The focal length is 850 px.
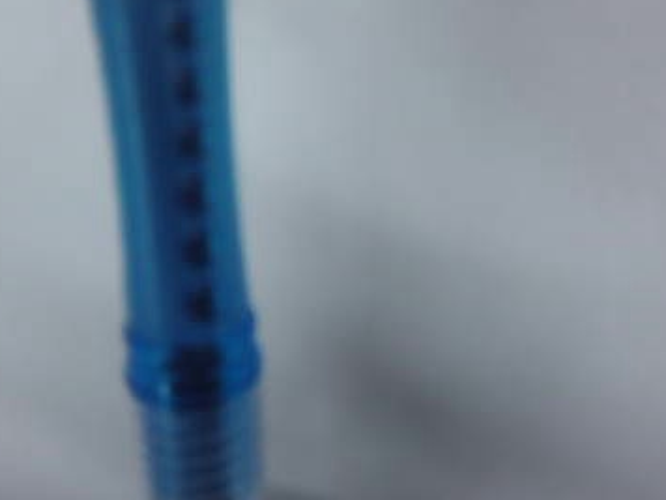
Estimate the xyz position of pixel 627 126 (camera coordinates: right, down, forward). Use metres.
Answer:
(0.034, -0.014, 0.100)

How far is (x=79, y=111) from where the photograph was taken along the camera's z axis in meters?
0.106

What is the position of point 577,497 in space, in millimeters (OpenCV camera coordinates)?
(33, 33, 117)

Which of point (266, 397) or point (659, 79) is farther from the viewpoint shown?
point (266, 397)

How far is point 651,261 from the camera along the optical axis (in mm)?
105

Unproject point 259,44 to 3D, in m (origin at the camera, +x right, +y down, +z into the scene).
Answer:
(-0.009, -0.025, 0.102)

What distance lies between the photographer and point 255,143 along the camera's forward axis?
10.5 centimetres

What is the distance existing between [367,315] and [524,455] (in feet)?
0.094

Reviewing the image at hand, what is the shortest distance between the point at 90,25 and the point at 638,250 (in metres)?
0.072

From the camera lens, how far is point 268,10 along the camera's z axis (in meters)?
0.100

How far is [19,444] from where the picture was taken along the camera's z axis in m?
0.125

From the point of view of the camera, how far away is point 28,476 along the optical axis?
12.6 centimetres

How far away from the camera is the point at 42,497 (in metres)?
0.127

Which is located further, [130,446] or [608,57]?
[130,446]

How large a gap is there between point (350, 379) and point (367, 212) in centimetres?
2.4

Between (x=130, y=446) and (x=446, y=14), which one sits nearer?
(x=446, y=14)

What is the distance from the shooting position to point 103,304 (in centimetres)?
11.5

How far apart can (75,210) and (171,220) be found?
0.044 ft

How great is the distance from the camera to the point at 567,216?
0.105 metres

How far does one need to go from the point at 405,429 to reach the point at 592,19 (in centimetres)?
5.8
